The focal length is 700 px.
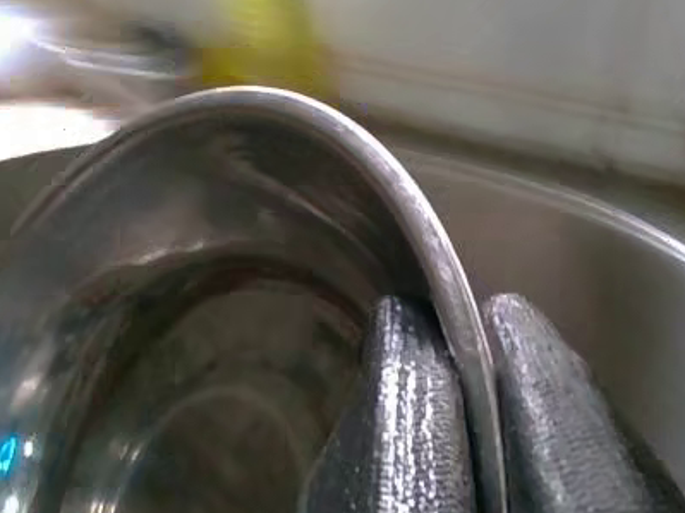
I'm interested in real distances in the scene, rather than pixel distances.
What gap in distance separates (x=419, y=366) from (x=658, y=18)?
0.376 metres

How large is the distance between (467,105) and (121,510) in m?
0.344

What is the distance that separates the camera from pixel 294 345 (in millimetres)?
155

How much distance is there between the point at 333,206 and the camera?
131 millimetres

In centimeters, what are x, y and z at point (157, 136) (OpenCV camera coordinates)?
(-3.7, -2.4, 14.5)

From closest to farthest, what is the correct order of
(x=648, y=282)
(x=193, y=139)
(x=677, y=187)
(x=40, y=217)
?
(x=193, y=139) → (x=40, y=217) → (x=648, y=282) → (x=677, y=187)

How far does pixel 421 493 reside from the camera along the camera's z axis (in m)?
0.060

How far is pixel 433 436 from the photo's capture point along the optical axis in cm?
6.5

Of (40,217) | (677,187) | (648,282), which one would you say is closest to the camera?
(40,217)

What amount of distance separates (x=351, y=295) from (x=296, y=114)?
42 millimetres

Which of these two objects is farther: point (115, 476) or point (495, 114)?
point (495, 114)

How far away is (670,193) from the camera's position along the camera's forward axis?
0.401 meters

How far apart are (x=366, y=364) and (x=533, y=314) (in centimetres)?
2.2

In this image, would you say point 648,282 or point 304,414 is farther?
point 648,282

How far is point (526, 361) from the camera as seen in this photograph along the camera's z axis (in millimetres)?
74

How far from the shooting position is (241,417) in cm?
16.2

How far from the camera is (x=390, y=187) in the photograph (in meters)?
0.095

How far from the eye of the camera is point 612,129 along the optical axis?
415mm

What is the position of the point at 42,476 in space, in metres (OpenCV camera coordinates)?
(-0.073, 0.054, 0.177)

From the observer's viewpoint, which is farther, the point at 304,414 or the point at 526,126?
the point at 526,126

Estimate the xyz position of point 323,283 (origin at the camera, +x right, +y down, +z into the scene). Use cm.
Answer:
(-0.4, 0.6, 14.8)

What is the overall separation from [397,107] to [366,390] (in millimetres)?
412
